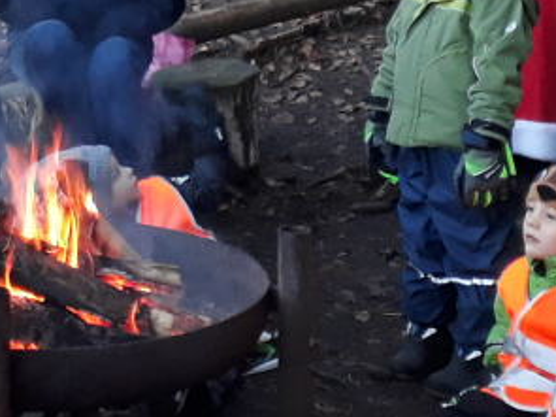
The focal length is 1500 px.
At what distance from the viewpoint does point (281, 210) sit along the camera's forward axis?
7800 millimetres

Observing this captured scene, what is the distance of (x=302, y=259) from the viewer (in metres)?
3.65

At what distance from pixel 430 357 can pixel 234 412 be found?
0.82 m

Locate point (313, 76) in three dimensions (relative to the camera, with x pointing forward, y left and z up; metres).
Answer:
(10.34, -0.22, 0.89)

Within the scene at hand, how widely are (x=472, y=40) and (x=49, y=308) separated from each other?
2.13 m

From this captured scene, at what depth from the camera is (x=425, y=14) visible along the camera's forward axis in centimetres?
556

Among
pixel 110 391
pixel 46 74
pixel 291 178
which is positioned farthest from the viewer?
pixel 291 178

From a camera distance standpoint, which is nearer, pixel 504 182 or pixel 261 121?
pixel 504 182

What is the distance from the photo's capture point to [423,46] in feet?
18.1

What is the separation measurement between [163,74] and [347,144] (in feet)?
4.54

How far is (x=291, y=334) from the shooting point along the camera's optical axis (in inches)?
145

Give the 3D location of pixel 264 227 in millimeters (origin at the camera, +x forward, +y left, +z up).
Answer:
(7539, 74, -94)

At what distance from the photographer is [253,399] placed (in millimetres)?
5507

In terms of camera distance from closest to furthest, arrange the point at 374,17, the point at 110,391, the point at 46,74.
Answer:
1. the point at 110,391
2. the point at 46,74
3. the point at 374,17

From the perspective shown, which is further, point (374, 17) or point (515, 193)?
point (374, 17)

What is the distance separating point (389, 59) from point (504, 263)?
0.89 metres

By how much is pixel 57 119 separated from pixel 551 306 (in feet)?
10.8

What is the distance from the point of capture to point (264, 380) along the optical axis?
18.7 ft

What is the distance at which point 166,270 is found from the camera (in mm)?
4412

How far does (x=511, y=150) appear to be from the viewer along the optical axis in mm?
5964

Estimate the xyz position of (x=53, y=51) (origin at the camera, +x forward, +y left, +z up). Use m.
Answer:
(6.98, 1.05, 0.73)

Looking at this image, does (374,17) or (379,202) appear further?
(374,17)

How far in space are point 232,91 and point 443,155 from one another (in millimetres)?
2506
